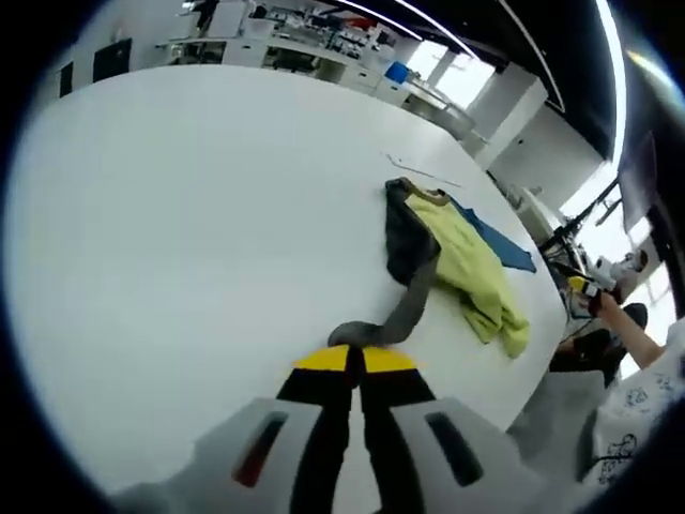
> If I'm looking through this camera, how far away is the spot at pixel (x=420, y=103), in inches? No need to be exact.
103 in
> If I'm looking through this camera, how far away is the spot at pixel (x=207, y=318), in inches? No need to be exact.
6 in
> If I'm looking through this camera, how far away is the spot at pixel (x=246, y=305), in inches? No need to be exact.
7 in
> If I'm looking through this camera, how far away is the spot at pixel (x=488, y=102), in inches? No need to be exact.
123 in
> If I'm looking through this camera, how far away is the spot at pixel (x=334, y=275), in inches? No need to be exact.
10 in
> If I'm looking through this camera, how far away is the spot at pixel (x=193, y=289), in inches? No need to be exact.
7 in
